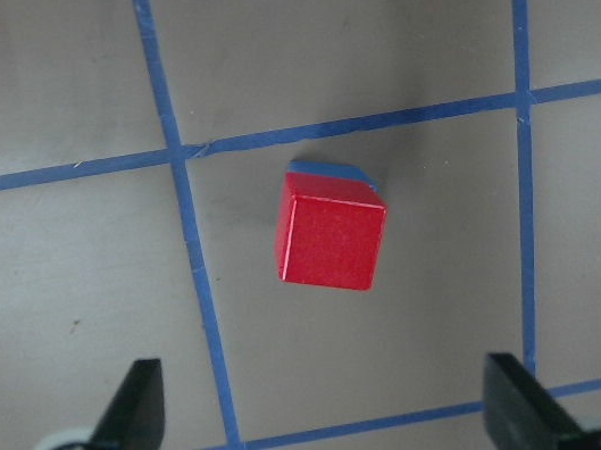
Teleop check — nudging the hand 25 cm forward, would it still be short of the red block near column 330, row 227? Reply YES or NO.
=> NO
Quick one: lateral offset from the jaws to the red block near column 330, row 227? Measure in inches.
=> right: 0.5 in
